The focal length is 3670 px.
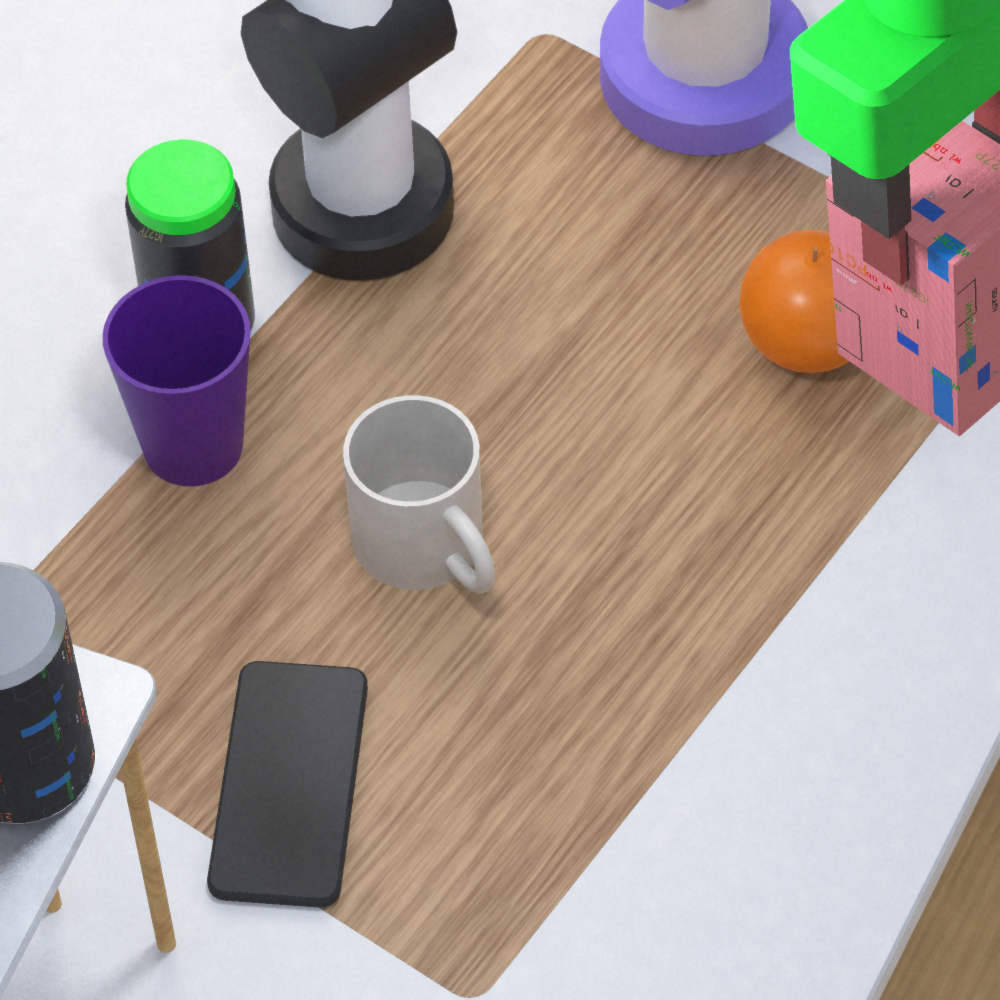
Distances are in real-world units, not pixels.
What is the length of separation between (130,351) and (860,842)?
1.562ft

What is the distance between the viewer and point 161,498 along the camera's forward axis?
2.03 m

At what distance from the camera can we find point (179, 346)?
79.55 inches

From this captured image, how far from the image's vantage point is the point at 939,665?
1955 mm

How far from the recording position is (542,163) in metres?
2.16

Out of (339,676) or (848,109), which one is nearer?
(848,109)

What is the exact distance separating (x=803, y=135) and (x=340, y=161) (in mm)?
544

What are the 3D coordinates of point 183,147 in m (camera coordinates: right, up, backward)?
(-0.172, 0.192, -2.002)

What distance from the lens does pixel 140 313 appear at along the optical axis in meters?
1.99

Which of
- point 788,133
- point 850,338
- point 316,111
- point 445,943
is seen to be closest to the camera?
point 850,338

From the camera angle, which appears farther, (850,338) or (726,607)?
(726,607)

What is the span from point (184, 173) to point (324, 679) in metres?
0.29

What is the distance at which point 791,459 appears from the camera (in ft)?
6.67

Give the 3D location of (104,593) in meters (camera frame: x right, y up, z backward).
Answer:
(-0.214, -0.051, -1.991)

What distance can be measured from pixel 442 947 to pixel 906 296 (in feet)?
1.45

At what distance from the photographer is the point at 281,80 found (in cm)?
200.6

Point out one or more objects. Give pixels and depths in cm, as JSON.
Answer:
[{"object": "cup", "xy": [178, 353], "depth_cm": 202.5}, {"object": "box", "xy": [944, 291], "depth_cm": 161.6}]

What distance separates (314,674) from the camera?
1.95 metres
